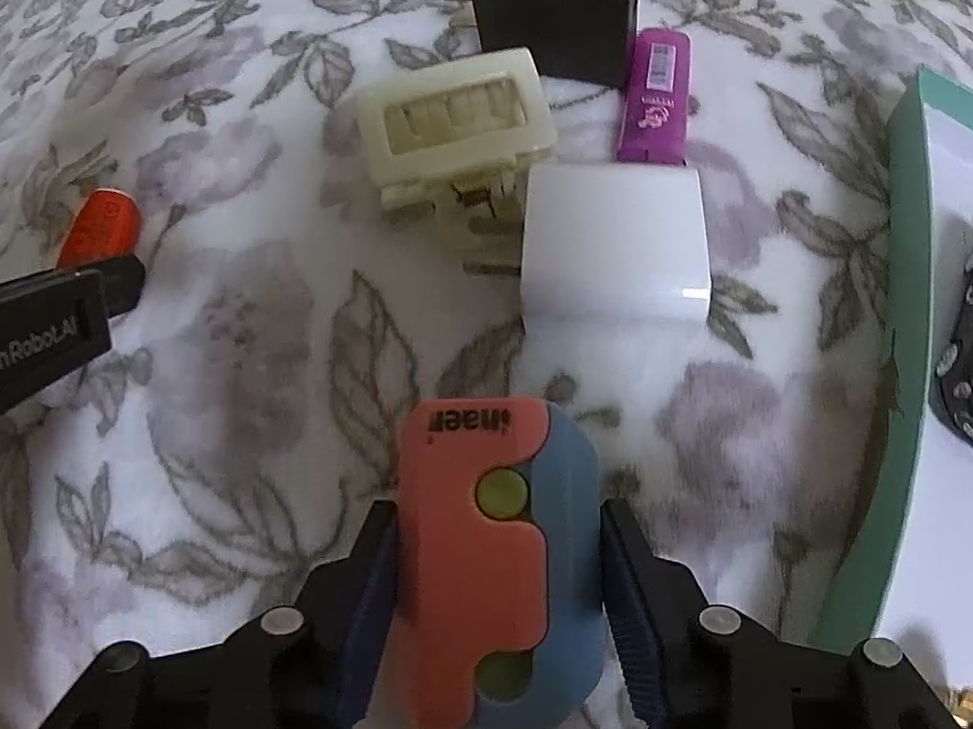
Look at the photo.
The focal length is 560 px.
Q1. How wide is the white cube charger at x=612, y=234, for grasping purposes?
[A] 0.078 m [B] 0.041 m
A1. [B]

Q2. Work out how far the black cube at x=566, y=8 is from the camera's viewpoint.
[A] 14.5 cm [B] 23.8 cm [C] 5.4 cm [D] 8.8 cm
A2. [A]

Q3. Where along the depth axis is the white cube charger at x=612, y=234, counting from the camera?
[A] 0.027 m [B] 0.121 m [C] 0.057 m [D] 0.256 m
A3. [B]

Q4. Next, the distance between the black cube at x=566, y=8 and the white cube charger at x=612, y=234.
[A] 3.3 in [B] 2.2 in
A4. [A]

